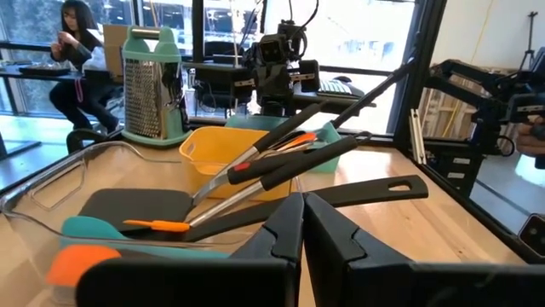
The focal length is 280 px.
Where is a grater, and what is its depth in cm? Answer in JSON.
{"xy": [156, 114], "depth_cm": 62.1}
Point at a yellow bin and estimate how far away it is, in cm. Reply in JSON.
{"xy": [215, 145], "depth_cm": 53.1}
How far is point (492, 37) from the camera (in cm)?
277.7
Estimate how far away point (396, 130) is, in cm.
76.9
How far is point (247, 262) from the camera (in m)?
0.036
